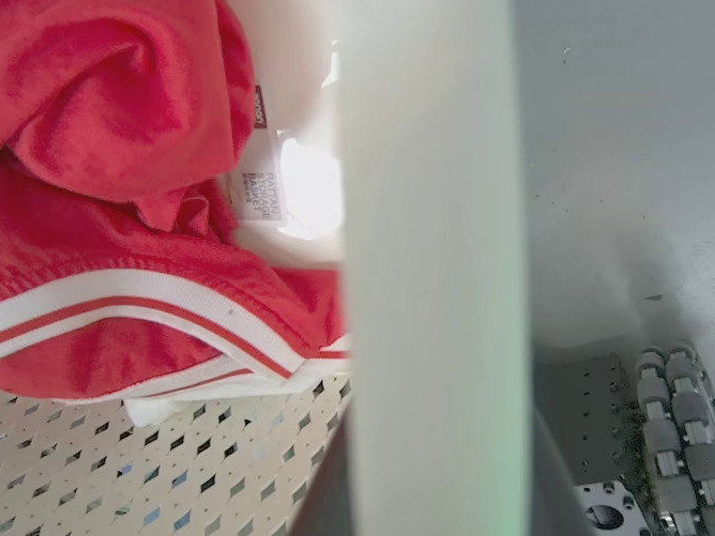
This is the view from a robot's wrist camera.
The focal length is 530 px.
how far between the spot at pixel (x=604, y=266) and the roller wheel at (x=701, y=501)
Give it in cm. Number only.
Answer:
19.3
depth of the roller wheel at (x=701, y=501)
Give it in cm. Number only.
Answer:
27.2
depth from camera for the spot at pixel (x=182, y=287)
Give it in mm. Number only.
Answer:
184
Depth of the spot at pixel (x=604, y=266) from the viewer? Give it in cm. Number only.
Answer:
41.0
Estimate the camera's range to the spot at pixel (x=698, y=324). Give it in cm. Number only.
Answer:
39.6
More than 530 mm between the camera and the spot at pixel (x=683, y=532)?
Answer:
Nope.
